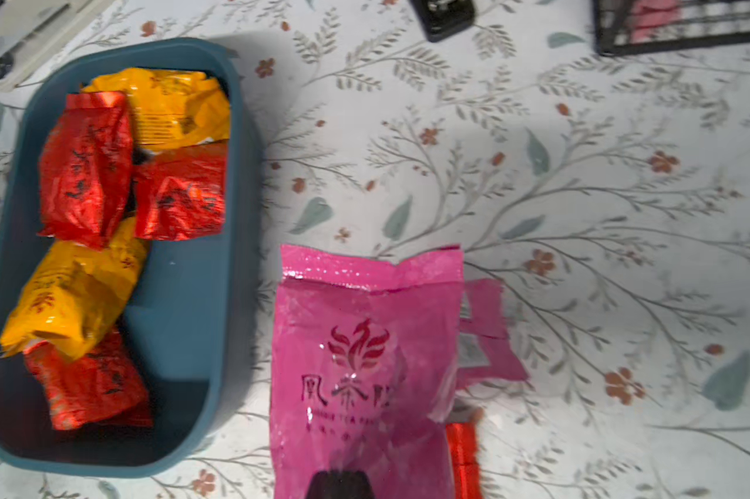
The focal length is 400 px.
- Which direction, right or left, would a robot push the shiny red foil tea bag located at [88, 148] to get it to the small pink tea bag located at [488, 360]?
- Right.
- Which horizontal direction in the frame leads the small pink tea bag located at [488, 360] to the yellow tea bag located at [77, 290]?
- Left.
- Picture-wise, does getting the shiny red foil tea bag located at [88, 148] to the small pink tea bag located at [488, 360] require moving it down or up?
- Down.
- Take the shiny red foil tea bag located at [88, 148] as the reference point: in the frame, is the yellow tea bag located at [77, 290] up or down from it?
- Down.
